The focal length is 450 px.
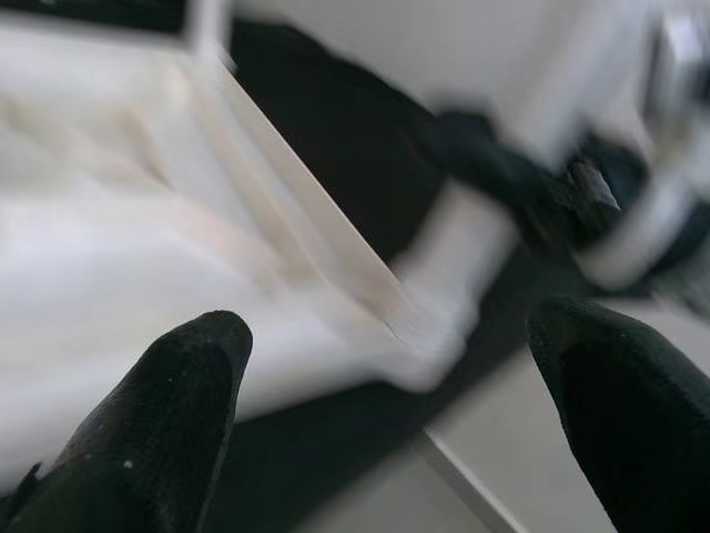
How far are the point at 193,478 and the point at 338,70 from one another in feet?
2.674

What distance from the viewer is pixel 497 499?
2.770 ft

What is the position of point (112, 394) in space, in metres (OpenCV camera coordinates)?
(-0.037, 0.019, 0.068)

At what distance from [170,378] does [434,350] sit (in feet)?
0.792

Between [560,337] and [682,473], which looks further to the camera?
[560,337]

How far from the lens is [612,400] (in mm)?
72

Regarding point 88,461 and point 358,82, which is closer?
point 88,461

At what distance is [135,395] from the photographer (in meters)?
0.065

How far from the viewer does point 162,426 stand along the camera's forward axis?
0.207 ft

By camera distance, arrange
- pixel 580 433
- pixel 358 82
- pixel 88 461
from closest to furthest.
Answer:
pixel 88 461
pixel 580 433
pixel 358 82

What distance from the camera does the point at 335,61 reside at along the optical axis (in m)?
0.807

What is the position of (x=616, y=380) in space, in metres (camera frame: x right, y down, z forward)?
(0.041, 0.018, 0.072)

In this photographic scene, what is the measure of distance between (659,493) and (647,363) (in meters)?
0.018

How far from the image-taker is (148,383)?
0.067 m

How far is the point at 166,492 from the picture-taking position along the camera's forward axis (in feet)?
0.201

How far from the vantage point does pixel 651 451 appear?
65mm

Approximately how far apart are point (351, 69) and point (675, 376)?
0.828m

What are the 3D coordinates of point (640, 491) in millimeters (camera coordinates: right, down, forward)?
(42, 33, 66)

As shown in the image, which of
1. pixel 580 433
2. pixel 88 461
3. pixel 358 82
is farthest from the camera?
pixel 358 82

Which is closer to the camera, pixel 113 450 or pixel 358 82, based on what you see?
pixel 113 450

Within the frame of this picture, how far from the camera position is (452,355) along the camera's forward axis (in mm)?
306
